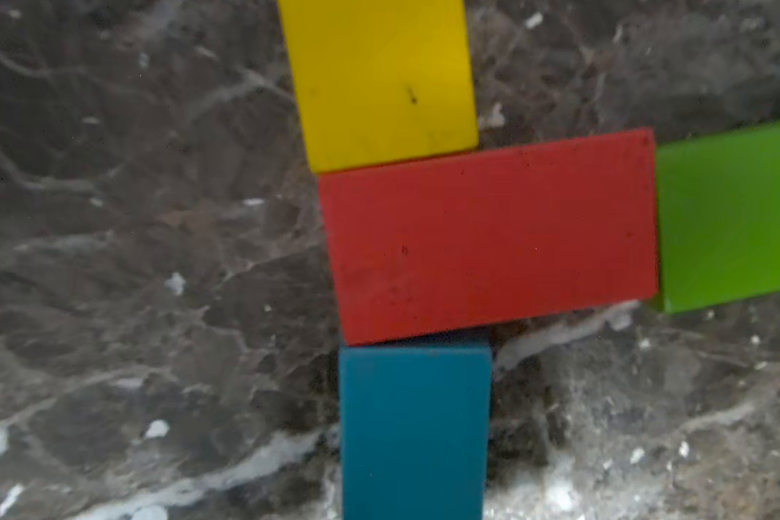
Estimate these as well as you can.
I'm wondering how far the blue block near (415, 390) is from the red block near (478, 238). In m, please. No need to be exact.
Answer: 0.03
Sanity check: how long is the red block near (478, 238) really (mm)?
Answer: 59
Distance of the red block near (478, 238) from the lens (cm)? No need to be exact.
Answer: 9
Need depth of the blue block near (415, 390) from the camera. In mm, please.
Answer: 89
